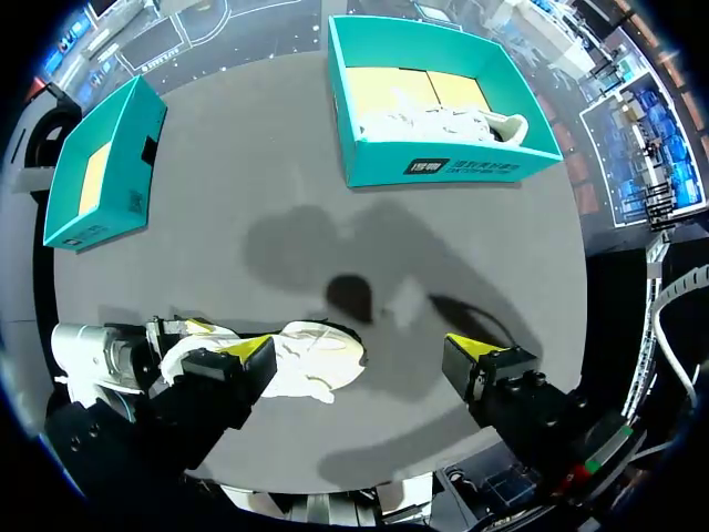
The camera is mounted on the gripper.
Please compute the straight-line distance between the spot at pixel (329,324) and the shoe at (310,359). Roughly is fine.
My estimate is 0.08m.
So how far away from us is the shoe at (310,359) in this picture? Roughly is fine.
That's 0.27m.
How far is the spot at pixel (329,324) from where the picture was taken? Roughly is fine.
Estimated at 0.34m.
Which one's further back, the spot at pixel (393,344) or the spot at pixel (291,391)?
The spot at pixel (393,344), I'd say.
